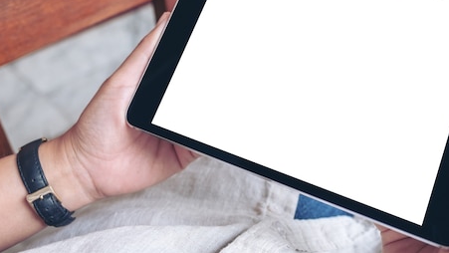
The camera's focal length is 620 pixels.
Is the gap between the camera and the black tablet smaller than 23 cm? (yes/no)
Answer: no
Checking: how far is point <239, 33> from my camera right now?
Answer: approximately 38.9 cm
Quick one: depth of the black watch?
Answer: approximately 39.7 cm
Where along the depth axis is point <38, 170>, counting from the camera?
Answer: approximately 40.1 cm
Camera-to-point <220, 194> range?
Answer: approximately 42.4 cm
